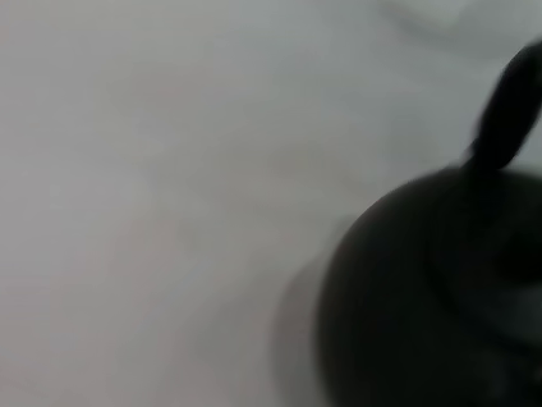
- range the teapot at <500, 344> to pixel <278, 141> (cm): 19
- further back: the teapot at <500, 344> or pixel <192, 238>: pixel <192, 238>
- range to pixel <439, 205> (cm): 24
- pixel <504, 321> camera distance (cm): 22
- Euclidean distance pixel <439, 205> to pixel <427, 392> (cm): 6
